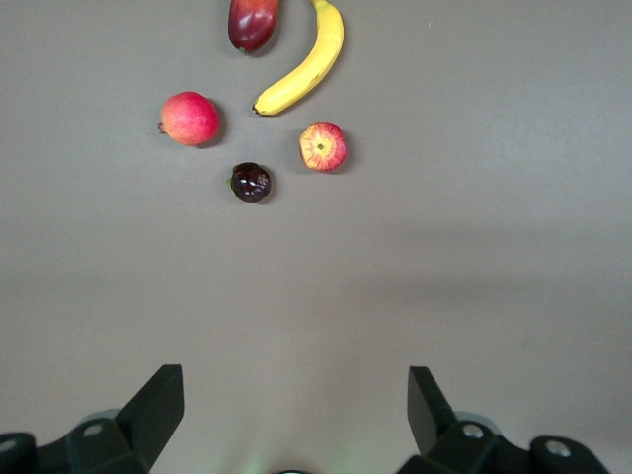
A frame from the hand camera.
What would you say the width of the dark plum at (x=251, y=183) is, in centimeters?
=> Approximately 6.2 centimeters
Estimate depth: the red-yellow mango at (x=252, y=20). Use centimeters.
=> Approximately 51.9 centimeters
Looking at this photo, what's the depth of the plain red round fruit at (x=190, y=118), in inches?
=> Approximately 20.9 inches
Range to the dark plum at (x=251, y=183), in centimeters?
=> Approximately 55.6 centimeters
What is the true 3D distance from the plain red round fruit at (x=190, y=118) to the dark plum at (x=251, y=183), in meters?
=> Approximately 0.122 meters
